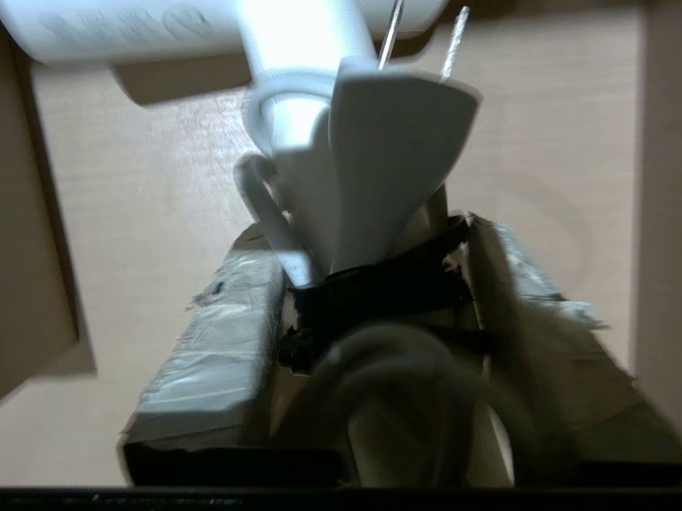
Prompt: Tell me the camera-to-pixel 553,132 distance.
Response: 0.44 metres.

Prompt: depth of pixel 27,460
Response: 0.48 metres.

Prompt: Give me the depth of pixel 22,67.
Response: 0.41 metres.

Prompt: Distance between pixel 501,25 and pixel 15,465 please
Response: 0.66 metres.

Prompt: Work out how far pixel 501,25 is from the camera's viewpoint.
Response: 0.42 metres.

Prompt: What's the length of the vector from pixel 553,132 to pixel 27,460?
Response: 0.63 metres.

